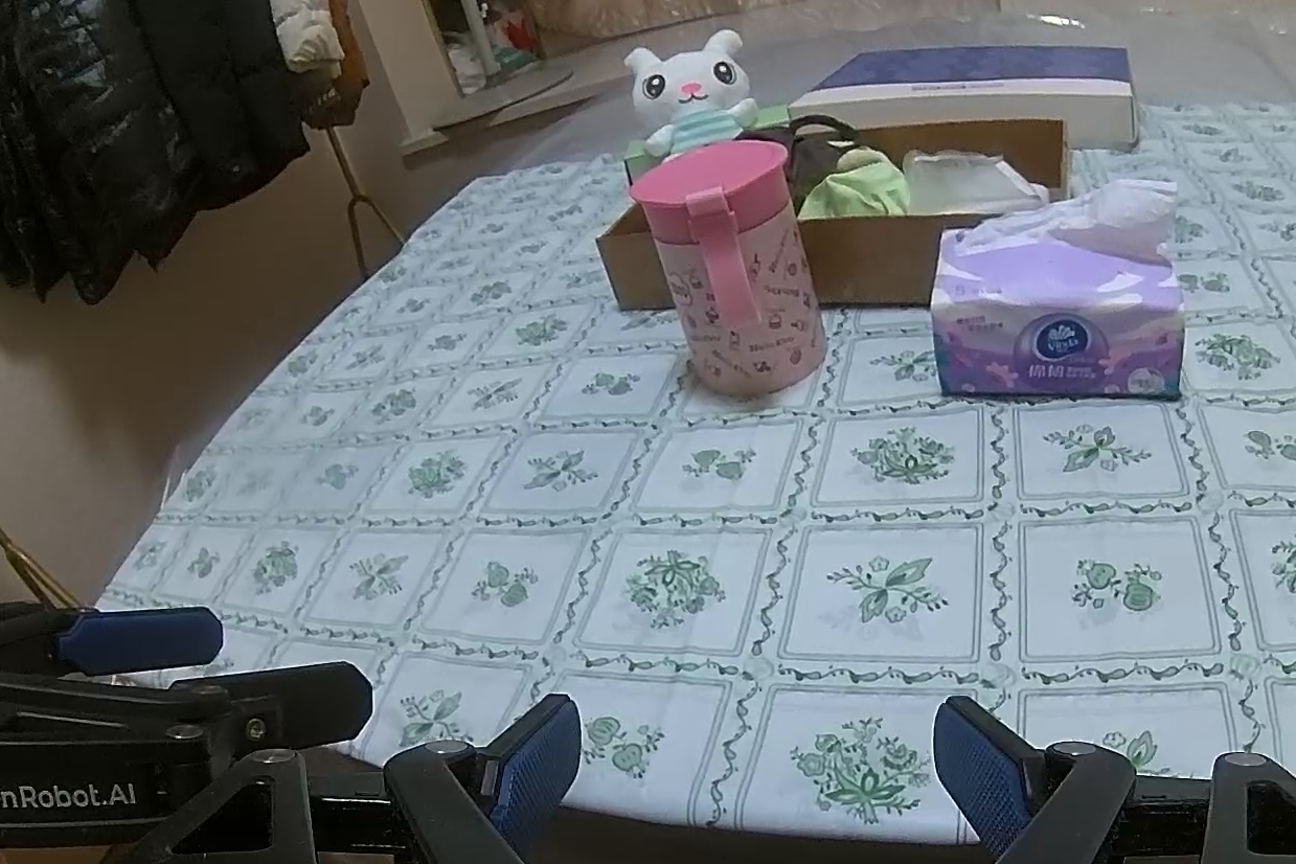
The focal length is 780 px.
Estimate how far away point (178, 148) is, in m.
0.805
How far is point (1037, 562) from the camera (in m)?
0.326
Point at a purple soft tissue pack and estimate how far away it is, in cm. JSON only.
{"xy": [1035, 311], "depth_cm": 37.0}
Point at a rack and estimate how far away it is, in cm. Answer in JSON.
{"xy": [361, 198], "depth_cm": 161.1}
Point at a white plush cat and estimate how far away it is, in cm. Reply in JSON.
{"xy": [692, 94], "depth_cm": 71.3}
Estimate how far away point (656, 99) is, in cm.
72.1
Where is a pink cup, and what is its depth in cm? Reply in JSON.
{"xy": [721, 211], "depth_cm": 38.8}
